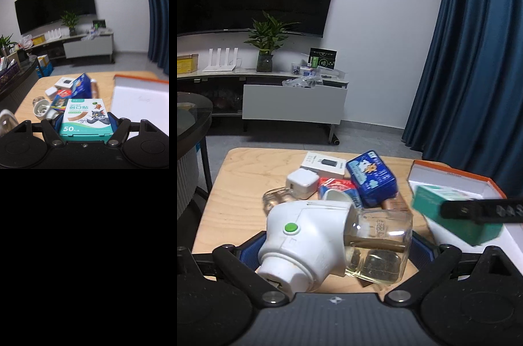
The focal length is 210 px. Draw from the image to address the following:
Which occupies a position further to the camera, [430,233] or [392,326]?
[430,233]

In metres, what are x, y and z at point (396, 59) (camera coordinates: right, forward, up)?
(0.401, 1.604, 0.966)

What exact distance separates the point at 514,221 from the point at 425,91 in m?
1.72

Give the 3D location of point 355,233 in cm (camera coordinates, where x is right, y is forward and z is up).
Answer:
(0.4, 11.9, -3.4)

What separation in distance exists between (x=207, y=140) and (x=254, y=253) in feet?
4.58

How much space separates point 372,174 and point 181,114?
0.47m

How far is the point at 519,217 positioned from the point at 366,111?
180.0 centimetres

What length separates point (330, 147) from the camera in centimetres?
144.0

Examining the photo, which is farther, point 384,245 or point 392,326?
point 384,245

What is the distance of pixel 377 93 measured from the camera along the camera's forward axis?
5.739 ft

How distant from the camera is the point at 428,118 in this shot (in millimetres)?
1640

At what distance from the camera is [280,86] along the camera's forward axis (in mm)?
1079

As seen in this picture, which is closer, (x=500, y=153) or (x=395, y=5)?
(x=500, y=153)

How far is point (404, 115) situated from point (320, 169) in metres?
1.75

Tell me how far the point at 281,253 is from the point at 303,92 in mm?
1176

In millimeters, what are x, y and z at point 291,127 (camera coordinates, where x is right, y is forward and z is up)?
(-440, 1570, 351)

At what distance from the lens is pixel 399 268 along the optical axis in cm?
11.5

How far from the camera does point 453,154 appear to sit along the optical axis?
140.3 cm

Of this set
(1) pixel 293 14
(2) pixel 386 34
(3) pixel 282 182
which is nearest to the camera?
(3) pixel 282 182

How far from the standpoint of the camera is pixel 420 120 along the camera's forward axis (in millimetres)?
1682

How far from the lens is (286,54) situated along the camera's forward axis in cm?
137.2

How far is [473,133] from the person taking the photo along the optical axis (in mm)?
1267

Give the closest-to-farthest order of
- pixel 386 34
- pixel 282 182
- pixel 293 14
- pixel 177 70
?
pixel 282 182, pixel 177 70, pixel 293 14, pixel 386 34
